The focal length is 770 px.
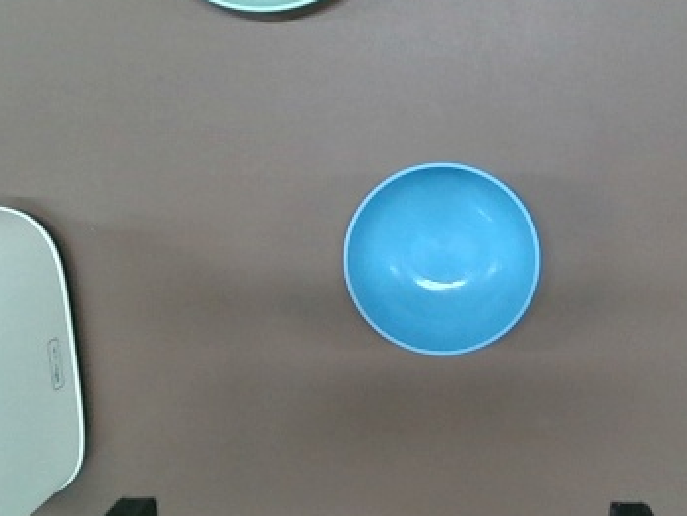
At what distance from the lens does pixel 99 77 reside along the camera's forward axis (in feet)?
1.921

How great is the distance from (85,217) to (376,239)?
22.8 centimetres

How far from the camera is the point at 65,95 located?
592 millimetres

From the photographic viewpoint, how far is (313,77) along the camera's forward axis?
0.562 meters

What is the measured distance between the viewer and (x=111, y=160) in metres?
0.596

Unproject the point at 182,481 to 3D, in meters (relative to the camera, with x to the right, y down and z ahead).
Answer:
(-0.127, 0.178, 0.635)

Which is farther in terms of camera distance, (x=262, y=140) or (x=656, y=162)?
(x=262, y=140)

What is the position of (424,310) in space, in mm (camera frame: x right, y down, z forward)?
(60, 38, 557)

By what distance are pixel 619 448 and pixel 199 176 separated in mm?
383

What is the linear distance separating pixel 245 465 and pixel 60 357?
6.41 inches

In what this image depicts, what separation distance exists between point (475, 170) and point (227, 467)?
0.312 meters

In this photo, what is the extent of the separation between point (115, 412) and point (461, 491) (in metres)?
0.281

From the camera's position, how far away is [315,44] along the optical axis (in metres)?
0.557

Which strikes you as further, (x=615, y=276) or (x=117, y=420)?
(x=117, y=420)

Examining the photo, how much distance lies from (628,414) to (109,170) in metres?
0.438

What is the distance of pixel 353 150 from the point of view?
1.859 ft

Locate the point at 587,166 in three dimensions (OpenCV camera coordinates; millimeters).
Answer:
(179, -67, 542)

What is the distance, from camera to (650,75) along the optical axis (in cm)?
52.4

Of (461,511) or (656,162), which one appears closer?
(656,162)

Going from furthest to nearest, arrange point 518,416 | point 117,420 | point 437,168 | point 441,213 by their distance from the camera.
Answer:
point 117,420 → point 518,416 → point 441,213 → point 437,168

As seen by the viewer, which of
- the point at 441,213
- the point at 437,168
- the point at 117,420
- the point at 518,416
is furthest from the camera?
the point at 117,420

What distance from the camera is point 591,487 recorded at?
0.585 m

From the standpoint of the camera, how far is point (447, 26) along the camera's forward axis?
1.772 ft
